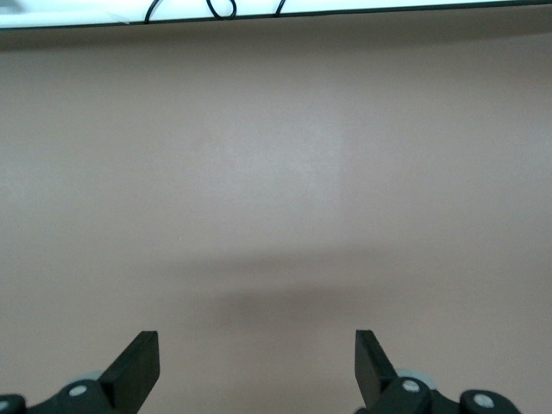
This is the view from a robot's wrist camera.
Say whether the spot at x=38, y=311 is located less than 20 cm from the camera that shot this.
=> no
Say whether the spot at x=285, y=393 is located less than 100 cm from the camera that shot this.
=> yes
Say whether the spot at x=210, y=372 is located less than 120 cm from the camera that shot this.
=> yes
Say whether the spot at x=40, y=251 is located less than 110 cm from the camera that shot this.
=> yes
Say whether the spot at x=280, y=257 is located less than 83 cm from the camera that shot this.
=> yes
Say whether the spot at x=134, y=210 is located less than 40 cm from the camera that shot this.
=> no
